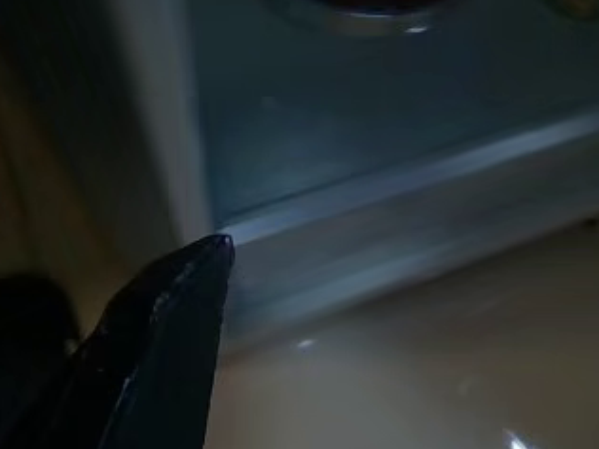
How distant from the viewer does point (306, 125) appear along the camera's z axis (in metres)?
0.455

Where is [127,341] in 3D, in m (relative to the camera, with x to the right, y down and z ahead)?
(-0.017, 0.012, 0.082)

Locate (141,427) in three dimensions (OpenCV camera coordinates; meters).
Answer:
(-0.015, 0.020, 0.079)

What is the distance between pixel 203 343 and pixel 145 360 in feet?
0.067

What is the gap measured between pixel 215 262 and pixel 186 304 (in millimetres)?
15

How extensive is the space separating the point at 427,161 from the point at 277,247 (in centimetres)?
10.5

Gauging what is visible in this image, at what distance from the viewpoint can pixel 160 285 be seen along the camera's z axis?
0.296 feet

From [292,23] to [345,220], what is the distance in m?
0.122

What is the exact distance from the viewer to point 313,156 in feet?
1.483

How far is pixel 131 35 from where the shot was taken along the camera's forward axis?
156 millimetres

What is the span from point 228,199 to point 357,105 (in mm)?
98

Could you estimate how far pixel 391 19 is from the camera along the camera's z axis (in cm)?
41.8

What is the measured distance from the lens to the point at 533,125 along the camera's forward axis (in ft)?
1.524

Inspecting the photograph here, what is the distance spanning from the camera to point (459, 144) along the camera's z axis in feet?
1.515

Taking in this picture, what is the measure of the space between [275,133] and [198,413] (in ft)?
1.192

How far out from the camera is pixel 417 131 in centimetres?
46.1

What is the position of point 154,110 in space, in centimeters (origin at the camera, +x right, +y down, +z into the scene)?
(-3.4, -2.8, 18.7)

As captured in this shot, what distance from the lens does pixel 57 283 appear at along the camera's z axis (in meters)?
0.770
